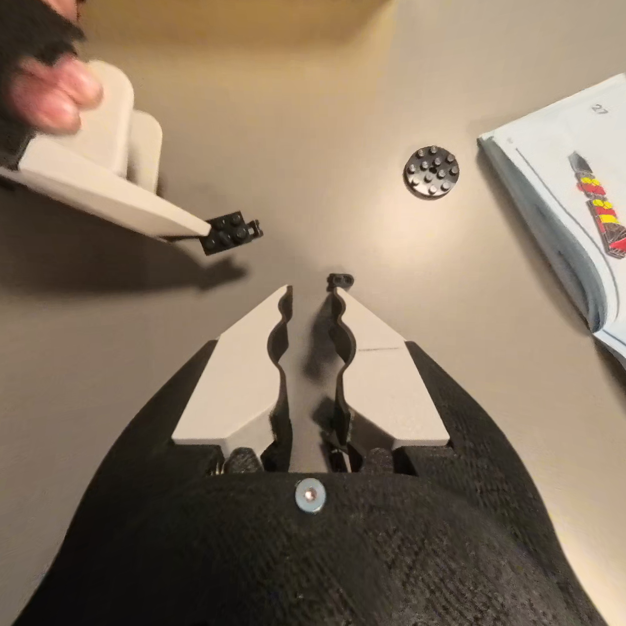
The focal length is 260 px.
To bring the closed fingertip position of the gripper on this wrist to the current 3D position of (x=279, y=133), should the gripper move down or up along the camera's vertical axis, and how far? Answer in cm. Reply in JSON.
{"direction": "up", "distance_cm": 10.2}

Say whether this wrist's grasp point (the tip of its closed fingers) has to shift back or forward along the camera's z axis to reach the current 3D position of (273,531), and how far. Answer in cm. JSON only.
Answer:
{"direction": "back", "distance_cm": 10.8}

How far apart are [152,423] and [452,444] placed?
75 mm

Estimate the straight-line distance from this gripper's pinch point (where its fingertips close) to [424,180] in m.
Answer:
0.096

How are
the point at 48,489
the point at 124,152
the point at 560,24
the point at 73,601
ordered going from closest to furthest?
the point at 73,601, the point at 124,152, the point at 48,489, the point at 560,24

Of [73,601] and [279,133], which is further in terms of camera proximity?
[279,133]

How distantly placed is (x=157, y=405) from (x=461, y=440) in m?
0.079

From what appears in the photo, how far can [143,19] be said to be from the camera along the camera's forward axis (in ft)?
0.586

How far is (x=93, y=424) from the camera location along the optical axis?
150mm

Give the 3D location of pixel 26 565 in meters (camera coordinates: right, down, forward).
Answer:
(-0.155, 0.137, 0.142)

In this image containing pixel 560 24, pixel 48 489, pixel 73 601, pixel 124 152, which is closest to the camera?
pixel 73 601

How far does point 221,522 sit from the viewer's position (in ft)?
0.153

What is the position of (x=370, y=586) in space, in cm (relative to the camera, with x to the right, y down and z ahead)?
(0.9, 4.1, 4.0)

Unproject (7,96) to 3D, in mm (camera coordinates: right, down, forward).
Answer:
(-106, -75, 91)

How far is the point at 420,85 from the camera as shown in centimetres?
17.0

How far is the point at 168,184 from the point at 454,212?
179 millimetres

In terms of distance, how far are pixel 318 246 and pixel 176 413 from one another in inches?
4.70

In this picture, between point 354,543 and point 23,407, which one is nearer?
point 354,543

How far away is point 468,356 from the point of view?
5.94 inches

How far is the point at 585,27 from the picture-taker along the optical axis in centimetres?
17.2

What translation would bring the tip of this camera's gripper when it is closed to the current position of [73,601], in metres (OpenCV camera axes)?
(-0.035, 0.056, -0.114)

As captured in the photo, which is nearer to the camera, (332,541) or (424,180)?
(332,541)

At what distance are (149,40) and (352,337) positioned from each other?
0.243 meters

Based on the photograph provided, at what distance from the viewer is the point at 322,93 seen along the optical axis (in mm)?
171

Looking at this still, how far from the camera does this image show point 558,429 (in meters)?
0.145

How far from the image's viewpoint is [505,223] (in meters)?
0.159

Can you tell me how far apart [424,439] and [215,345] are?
0.233ft
